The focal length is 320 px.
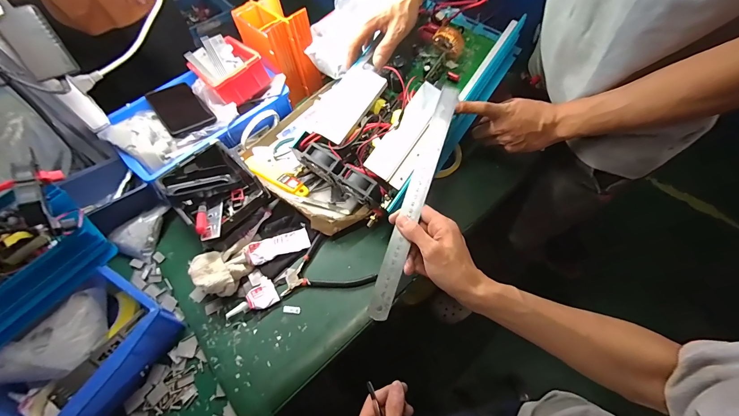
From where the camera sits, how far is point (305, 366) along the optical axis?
428mm

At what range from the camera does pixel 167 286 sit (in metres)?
0.504

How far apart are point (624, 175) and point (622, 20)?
0.760ft

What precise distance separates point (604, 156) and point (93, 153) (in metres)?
0.870

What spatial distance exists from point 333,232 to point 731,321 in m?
0.953

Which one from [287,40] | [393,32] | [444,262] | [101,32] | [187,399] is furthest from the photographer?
[101,32]

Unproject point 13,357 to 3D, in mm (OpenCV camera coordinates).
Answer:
(-431, 181, 392)

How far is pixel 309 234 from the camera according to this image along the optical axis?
52.7 cm

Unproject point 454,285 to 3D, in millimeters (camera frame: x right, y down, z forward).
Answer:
(98, 89, 373)

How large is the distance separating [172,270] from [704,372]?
648 millimetres

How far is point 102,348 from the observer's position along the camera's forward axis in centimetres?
42.9

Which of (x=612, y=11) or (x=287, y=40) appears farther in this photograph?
(x=287, y=40)

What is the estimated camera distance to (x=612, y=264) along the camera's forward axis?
3.069 ft

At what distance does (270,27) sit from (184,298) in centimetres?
46.2

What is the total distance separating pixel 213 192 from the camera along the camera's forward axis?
1.675ft

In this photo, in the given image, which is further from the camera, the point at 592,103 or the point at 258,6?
the point at 258,6

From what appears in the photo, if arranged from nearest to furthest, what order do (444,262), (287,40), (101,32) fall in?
(444,262) < (287,40) < (101,32)

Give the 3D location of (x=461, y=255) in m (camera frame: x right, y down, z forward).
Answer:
(0.109, 0.056, 0.382)

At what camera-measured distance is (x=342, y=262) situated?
510mm

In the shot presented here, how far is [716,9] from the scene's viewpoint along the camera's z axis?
314mm

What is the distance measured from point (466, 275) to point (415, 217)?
95 millimetres

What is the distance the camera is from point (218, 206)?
0.510m

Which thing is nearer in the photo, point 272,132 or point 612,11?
point 612,11
